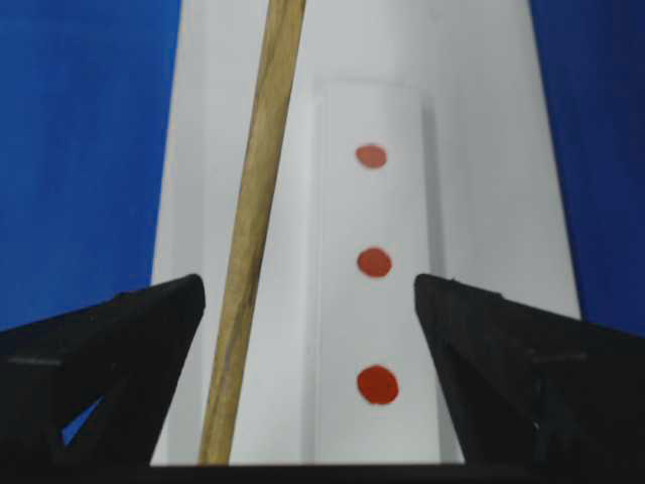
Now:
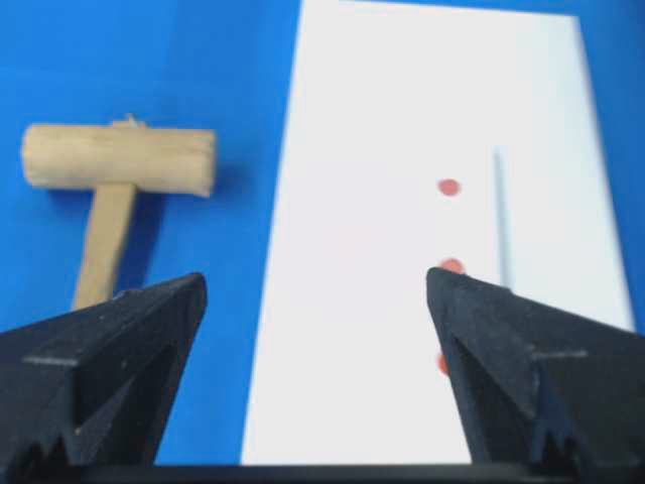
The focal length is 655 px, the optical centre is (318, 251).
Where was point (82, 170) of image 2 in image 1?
out of view
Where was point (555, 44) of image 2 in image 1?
out of view
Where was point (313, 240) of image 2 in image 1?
[210, 227]
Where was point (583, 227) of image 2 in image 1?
[525, 200]
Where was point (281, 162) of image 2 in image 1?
[171, 129]
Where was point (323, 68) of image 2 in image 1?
[221, 5]
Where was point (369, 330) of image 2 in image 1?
[277, 338]
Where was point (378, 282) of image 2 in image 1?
[288, 278]
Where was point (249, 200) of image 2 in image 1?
[131, 178]
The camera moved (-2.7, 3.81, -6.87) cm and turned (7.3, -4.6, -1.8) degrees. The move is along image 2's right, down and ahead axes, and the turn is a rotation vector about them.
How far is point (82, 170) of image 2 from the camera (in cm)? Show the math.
In image 1: out of view, so can't triangulate
Estimated depth ≈ 40.9 cm
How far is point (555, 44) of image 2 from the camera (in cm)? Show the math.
In image 1: out of view, so can't triangulate
Estimated depth ≈ 52.1 cm
